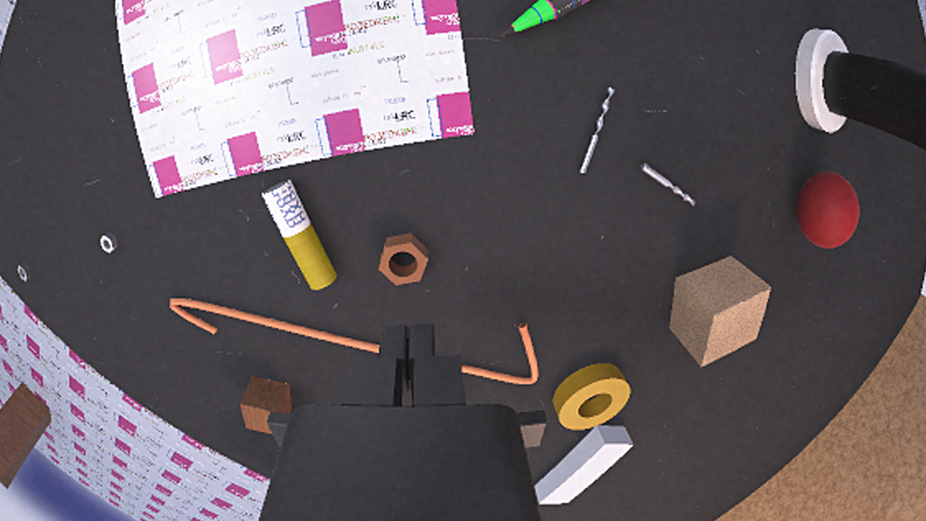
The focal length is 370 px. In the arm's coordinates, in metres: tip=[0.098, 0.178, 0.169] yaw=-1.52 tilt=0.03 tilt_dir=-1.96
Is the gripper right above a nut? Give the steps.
Nut: at (402, 271)
Where the gripper would land: (410, 263)
Error right in the image ≈ -0.004 m
Error up in the image ≈ -0.002 m
Image right, in the arm's axes = (cos(yaw), sin(yaw)) = (cos(-1.52), sin(-1.52)) = (0.051, -0.999)
Image up, in the arm's axes = (-sin(yaw), cos(yaw)) = (0.999, 0.051)
Move = error right * image right + error up * image up = -0.004 * (0.051, -0.999) + (-0.002) * (0.999, 0.051) = (-0.002, 0.004) m
New position = tip + move = (0.098, 0.178) + (-0.002, 0.004) = (0.096, 0.182) m
Distance to move = sqrt((-0.002)^2 + 0.004^2) = 0.004 m
Lined up (within 0.02 m)? 0.004 < 0.02, so yes
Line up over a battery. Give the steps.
Battery: at (299, 234)
Where the gripper would land: (410, 263)
Error right in the image ≈ -0.061 m
Error up in the image ≈ 0.029 m
Image right, in the arm's axes = (cos(yaw), sin(yaw)) = (cos(-1.52), sin(-1.52)) = (0.051, -0.999)
Image up, in the arm's axes = (-sin(yaw), cos(yaw)) = (0.999, 0.051)
Move = error right * image right + error up * image up = -0.061 * (0.051, -0.999) + 0.029 * (0.999, 0.051) = (0.026, 0.062) m
New position = tip + move = (0.098, 0.178) + (0.026, 0.062) = (0.124, 0.240) m
Distance to move = sqrt(0.026^2 + 0.062^2) = 0.067 m
Lined up already (within 0.02 m)? 0.067 >= 0.02, so no
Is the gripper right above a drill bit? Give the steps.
Drill bit: at (595, 136)
Where the gripper would land: (410, 263)
Error right in the image ≈ 0.111 m
Error up in the image ≈ 0.078 m
Image right, in the arm's axes = (cos(yaw), sin(yaw)) = (cos(-1.52), sin(-1.52)) = (0.051, -0.999)
Image up, in the arm's axes = (-sin(yaw), cos(yaw)) = (0.999, 0.051)
Move = error right * image right + error up * image up = 0.111 * (0.051, -0.999) + 0.078 * (0.999, 0.051) = (0.084, -0.107) m
New position = tip + move = (0.098, 0.178) + (0.084, -0.107) = (0.182, 0.071) m
Distance to move = sqrt(0.084^2 + (-0.107)^2) = 0.136 m
Lined up (within 0.02 m)? 0.136 >= 0.02, so no
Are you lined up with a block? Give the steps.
Block: at (264, 401)
Where the gripper would land: (410, 263)
Error right in the image ≈ -0.118 m
Error up in the image ≈ -0.105 m
Image right, in the arm's axes = (cos(yaw), sin(yaw)) = (cos(-1.52), sin(-1.52)) = (0.051, -0.999)
Image up, in the arm's axes = (-sin(yaw), cos(yaw)) = (0.999, 0.051)
Move = error right * image right + error up * image up = -0.118 * (0.051, -0.999) + (-0.105) * (0.999, 0.051) = (-0.111, 0.113) m
New position = tip + move = (0.098, 0.178) + (-0.111, 0.113) = (-0.013, 0.291) m
Distance to move = sqrt((-0.111)^2 + 0.113^2) = 0.158 m
Lined up (within 0.02 m)? 0.158 >= 0.02, so no
